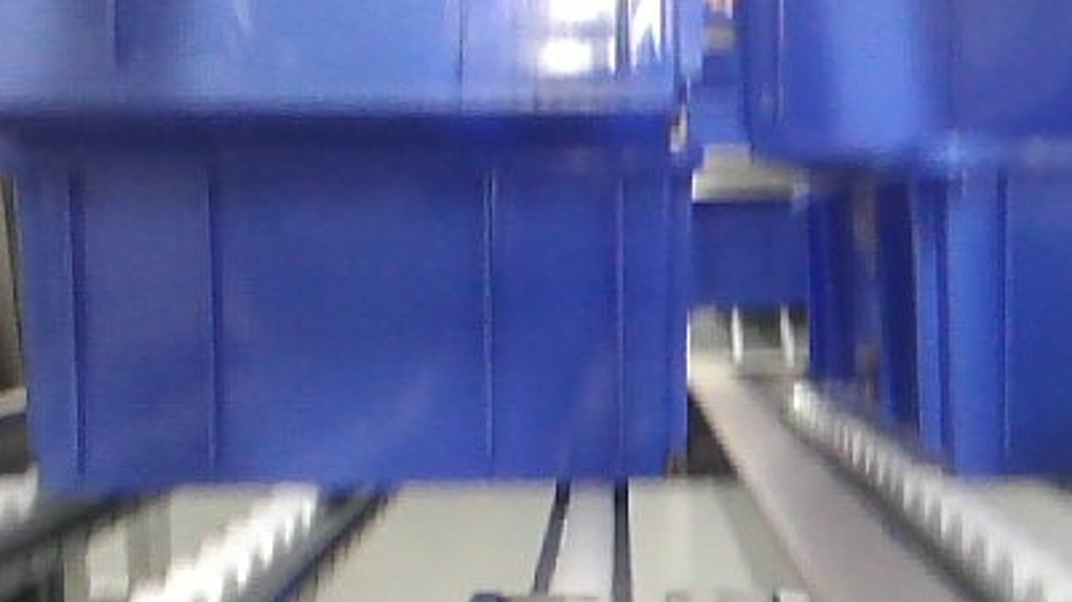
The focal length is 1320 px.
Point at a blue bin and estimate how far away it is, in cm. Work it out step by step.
Pixel: (415, 301)
Opposite edges: (24, 308), (684, 301)
Size in the image = √((684 - 24)² + (308 - 301)²) = 660 px
Actual size ≈ 30.7 cm
Distance = focal length · actual size / size in the image = 1320 · 30.7 / 660 = 61.4 cm
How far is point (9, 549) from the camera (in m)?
0.584
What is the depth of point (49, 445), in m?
0.623
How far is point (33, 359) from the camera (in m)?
0.616
